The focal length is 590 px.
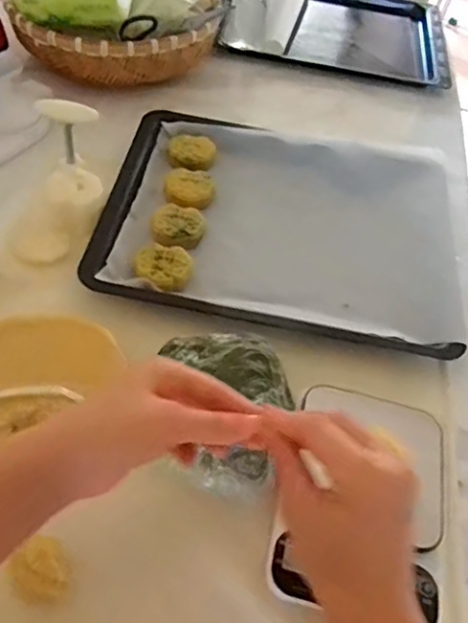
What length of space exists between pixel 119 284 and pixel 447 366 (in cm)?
33.7

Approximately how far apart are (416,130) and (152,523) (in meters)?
0.642

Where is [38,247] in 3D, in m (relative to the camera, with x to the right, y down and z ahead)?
(-0.205, -0.067, 0.614)

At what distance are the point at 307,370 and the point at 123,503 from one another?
200 mm

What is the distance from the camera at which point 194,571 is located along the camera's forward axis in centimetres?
45.9

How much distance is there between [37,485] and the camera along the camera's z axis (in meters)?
0.327

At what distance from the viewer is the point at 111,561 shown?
44.8 cm

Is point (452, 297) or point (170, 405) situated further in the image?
point (452, 297)

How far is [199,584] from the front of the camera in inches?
17.94

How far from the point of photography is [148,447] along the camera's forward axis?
0.355m

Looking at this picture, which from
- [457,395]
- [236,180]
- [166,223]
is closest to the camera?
[457,395]

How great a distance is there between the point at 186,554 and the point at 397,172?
509 millimetres

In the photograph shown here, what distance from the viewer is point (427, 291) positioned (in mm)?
631

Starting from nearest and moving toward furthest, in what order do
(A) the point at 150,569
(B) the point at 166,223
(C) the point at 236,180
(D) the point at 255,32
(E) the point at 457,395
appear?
1. (A) the point at 150,569
2. (E) the point at 457,395
3. (B) the point at 166,223
4. (C) the point at 236,180
5. (D) the point at 255,32

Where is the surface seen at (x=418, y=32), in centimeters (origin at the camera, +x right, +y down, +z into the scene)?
(33.1, -50.2, 104.4)

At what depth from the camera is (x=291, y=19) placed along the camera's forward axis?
97.5 cm

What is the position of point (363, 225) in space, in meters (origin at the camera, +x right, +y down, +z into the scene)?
(0.150, -0.100, 0.687)

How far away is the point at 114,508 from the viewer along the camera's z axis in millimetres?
459

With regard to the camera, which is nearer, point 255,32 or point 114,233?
point 114,233

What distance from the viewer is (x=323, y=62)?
973 millimetres

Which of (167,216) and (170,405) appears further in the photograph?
(167,216)

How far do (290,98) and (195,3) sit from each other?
19.2cm

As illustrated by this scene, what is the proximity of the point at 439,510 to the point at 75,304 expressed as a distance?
380 mm
